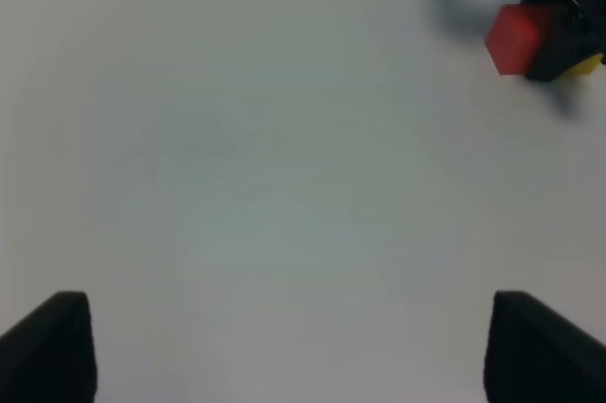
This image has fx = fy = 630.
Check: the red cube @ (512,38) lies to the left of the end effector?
no
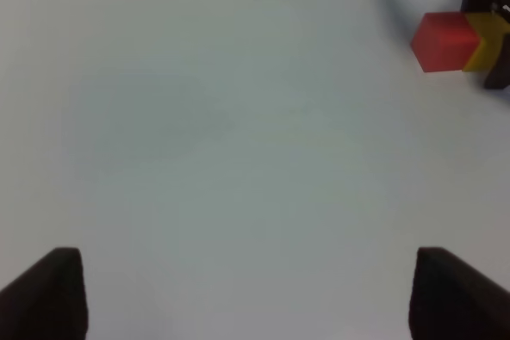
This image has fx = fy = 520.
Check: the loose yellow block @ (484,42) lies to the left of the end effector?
no
